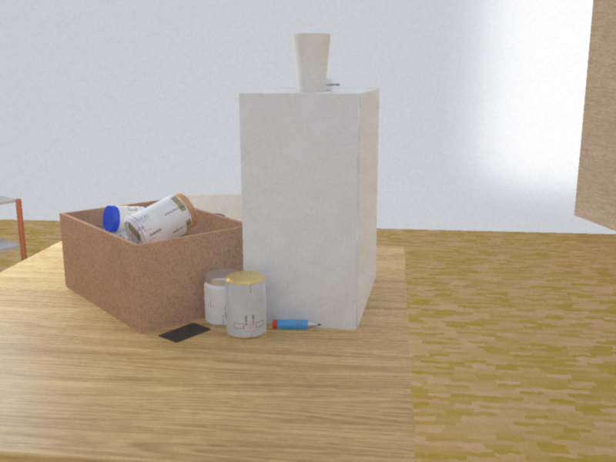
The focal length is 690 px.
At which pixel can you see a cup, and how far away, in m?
(311, 61), 1.247 m

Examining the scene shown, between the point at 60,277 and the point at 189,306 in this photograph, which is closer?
the point at 189,306

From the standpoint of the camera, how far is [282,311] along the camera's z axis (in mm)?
1312

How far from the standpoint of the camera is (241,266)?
1.393 m

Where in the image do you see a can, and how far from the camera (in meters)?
[246, 304], 1.230 meters

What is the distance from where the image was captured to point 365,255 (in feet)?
4.534

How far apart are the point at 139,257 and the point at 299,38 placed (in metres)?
0.491

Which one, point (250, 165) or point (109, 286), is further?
point (109, 286)

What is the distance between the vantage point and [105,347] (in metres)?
1.214

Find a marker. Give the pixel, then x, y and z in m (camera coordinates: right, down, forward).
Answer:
(293, 324), at (-0.027, 0.175, 1.286)

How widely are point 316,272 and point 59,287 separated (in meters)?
0.638

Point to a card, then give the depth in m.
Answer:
(184, 333), 1.278 m

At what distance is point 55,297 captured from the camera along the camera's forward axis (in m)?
1.482

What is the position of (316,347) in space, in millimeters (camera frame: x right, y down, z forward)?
(16, 206, 1211)

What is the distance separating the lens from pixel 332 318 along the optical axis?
1296mm

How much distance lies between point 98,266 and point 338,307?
49.5 cm

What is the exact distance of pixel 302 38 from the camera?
123.8 centimetres

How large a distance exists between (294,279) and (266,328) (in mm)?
105

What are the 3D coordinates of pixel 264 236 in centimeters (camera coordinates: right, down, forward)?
(-8.2, 0.9, 128.5)

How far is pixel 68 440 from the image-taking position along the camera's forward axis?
91.1 centimetres

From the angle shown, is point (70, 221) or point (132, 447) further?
point (70, 221)
